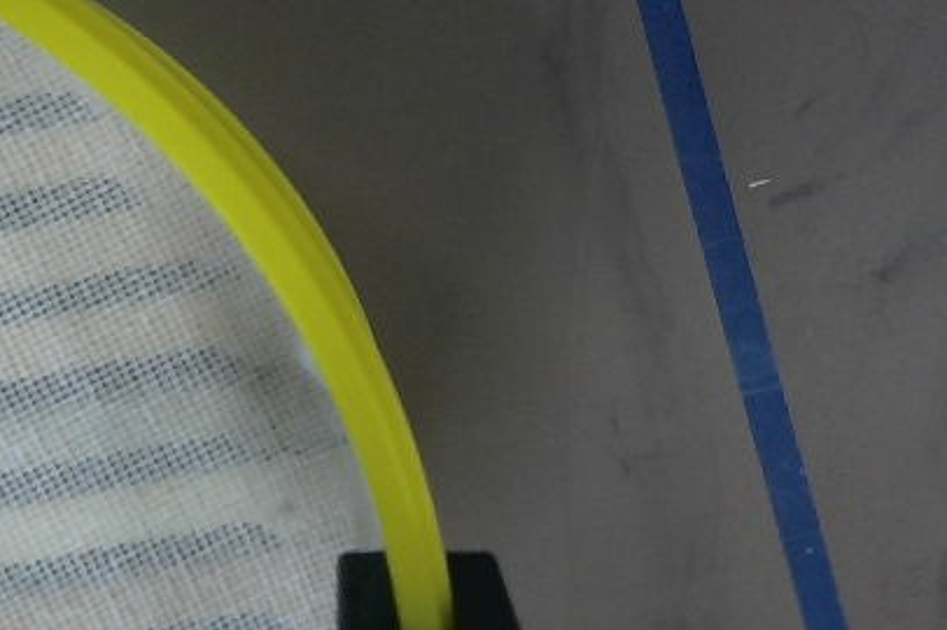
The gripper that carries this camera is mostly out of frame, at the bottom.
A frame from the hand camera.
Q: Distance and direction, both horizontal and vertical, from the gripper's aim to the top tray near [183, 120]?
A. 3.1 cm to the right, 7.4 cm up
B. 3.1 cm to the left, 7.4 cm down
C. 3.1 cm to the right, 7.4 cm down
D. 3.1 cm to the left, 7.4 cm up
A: D
